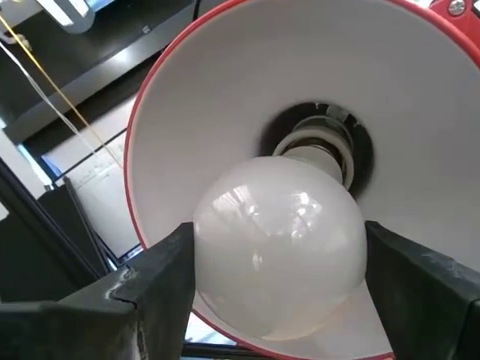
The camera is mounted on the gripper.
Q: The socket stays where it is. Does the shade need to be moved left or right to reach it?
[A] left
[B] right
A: [B] right
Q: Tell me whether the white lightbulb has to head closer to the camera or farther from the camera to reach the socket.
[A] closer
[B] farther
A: [B] farther
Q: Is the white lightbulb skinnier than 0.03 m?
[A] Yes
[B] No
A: [B] No
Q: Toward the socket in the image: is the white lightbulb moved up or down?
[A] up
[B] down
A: [A] up
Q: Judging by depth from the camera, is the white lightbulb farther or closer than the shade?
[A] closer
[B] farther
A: [A] closer
